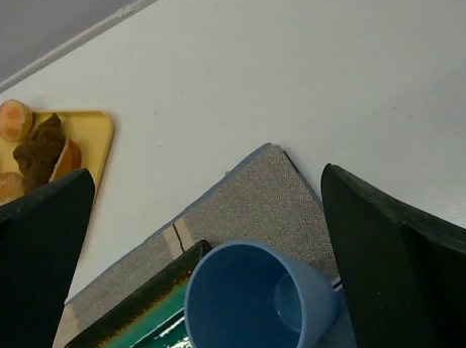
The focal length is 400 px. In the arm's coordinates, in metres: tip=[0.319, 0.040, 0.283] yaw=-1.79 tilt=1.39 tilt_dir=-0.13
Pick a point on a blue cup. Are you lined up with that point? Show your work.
Blue cup: pixel (260, 307)
Going straight down, the gripper lands at: (353, 269)
Gap right in the image ≈ -0.076 m
Gap up in the image ≈ -0.029 m
Image right, in the arm's axes = (cos(yaw), sin(yaw)) = (cos(-1.79), sin(-1.79)) = (-0.217, -0.976)
Image up, in the arm's axes = (-sin(yaw), cos(yaw)) = (0.976, -0.217)
Move = gap right * image right + gap up * image up = -0.076 * (-0.217, -0.976) + (-0.029) * (0.976, -0.217) = (-0.012, 0.080) m
Goal = tip + move = (0.319, 0.040) + (-0.012, 0.080) = (0.307, 0.120) m
Length of the move = sqrt((-0.012)^2 + 0.080^2) = 0.081 m
Lined up (within 0.02 m)? 0.081 >= 0.02, so no
